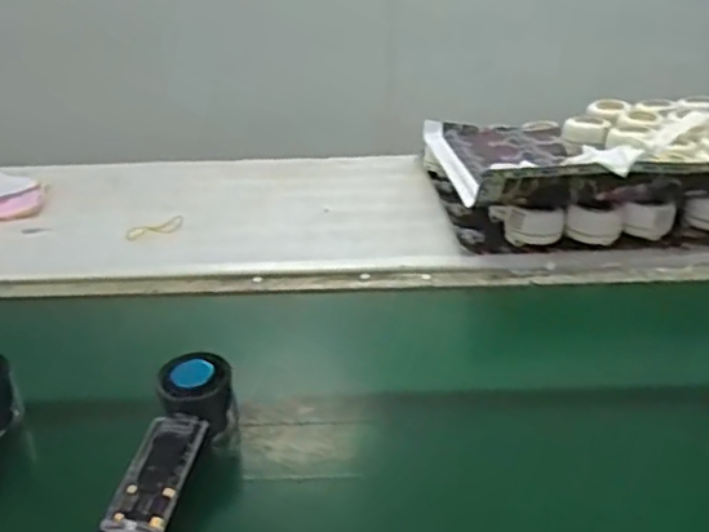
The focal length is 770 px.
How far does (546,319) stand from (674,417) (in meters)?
0.294

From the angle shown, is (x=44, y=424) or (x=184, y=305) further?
(x=184, y=305)

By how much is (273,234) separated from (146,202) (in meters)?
0.179

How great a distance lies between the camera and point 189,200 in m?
1.063

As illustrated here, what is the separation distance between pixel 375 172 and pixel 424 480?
0.614 metres

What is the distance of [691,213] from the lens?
36.72 inches

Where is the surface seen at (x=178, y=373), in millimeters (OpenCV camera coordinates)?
(-136, 83, 587)

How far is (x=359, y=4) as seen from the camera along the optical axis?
6.836 feet

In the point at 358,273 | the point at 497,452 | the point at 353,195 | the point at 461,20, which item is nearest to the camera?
the point at 497,452

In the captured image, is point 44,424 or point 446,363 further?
point 446,363

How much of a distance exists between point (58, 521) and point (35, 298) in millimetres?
307

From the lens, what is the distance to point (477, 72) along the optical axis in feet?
7.243

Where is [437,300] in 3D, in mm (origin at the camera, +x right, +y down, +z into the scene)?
(97, 41, 915)

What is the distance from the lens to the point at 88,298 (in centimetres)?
89.1

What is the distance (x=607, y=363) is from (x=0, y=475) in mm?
664

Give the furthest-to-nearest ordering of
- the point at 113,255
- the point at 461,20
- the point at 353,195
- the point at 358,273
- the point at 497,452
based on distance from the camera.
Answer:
the point at 461,20
the point at 353,195
the point at 113,255
the point at 358,273
the point at 497,452

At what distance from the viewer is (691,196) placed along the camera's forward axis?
3.003 ft

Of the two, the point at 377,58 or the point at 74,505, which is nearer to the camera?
the point at 74,505

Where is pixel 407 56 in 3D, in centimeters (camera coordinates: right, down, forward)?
(14.5, -58.0, 218.9)

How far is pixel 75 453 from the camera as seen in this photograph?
2.174 feet

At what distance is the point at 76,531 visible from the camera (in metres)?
0.661

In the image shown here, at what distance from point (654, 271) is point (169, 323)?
1.787ft

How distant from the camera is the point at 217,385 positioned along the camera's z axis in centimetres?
59.0
